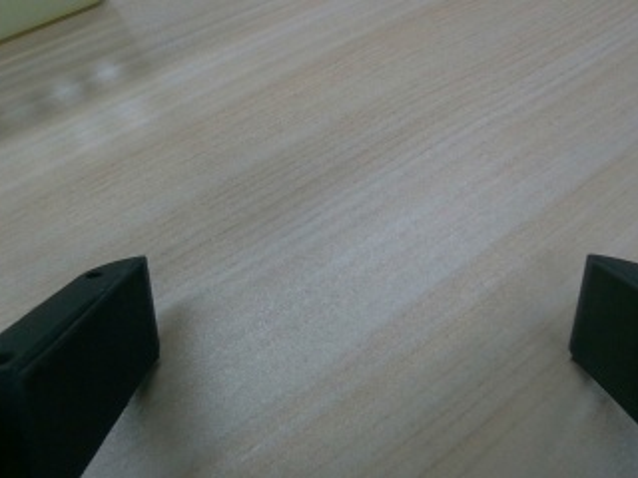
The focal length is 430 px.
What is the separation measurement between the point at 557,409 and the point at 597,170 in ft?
0.235

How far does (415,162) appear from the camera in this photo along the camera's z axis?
4.99 inches

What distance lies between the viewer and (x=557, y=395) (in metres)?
0.096

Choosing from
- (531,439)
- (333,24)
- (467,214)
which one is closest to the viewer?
(531,439)

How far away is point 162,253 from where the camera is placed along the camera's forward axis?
11.4 cm

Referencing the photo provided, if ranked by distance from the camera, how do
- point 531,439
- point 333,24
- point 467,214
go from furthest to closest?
1. point 333,24
2. point 467,214
3. point 531,439

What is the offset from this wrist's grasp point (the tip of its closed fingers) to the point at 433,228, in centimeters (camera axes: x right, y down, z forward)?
(1.9, -1.1, 0.3)

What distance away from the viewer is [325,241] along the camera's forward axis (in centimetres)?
11.5

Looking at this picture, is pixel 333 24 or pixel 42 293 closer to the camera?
pixel 42 293

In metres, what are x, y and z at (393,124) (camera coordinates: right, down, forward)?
(0.023, -0.035, 0.133)

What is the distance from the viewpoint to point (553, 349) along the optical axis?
0.101 m

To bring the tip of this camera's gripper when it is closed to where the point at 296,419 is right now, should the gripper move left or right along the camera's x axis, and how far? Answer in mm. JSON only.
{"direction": "left", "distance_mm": 17}

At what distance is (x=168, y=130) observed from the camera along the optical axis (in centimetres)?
13.3

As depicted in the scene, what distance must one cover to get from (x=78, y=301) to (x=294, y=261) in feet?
0.180

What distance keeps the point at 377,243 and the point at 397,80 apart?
6.1 cm

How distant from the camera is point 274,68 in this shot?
0.475 ft

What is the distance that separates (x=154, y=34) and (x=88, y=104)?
36 millimetres

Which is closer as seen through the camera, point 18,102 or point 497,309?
point 497,309

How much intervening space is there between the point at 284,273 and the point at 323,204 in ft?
0.076

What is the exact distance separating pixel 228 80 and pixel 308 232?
6.3 cm

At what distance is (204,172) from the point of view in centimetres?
12.6

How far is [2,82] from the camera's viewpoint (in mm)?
142

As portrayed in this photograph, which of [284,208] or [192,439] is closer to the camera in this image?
[192,439]

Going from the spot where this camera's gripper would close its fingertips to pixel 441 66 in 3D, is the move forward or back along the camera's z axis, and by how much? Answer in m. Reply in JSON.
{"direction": "forward", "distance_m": 0.032}

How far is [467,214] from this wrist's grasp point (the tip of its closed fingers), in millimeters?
33

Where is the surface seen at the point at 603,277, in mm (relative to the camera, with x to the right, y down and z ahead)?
(53, 7, 79)

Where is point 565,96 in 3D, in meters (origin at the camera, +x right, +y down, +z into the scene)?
(0.080, -0.047, 0.138)
